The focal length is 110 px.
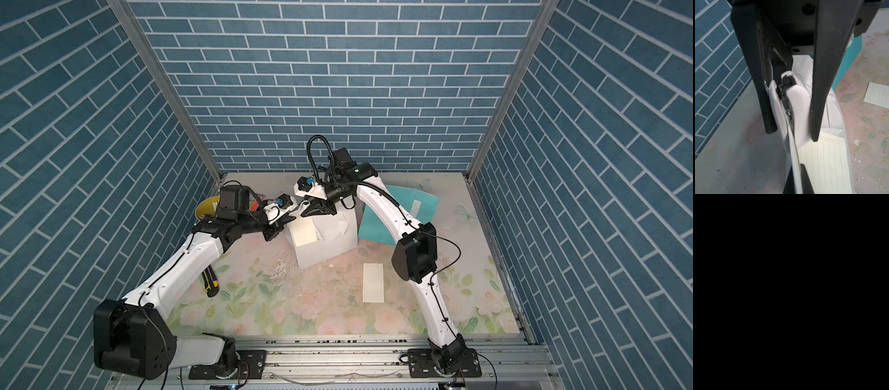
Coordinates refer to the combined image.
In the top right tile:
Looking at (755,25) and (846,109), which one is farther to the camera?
(846,109)

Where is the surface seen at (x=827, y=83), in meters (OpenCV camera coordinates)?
(0.021, -0.007, 0.064)

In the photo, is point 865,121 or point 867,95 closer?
point 865,121

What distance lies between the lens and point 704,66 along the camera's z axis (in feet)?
1.26

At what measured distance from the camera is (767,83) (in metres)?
0.08

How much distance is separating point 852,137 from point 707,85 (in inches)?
19.28

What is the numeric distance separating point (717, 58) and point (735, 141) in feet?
0.93

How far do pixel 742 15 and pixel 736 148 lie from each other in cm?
40.4

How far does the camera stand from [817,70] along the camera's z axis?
6.1 cm

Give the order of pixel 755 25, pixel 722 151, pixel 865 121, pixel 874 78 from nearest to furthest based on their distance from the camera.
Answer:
pixel 755 25 < pixel 865 121 < pixel 874 78 < pixel 722 151

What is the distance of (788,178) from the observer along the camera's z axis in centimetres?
7.2

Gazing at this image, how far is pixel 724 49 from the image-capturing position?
0.43 meters

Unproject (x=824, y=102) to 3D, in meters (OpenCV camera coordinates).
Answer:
(0.022, 0.004, 0.071)

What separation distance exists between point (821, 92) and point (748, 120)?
40.1 cm

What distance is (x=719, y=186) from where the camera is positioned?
0.32 meters

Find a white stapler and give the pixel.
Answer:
(797, 104)

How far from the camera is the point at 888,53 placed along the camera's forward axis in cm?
36.5

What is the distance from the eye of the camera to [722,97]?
1.472 feet
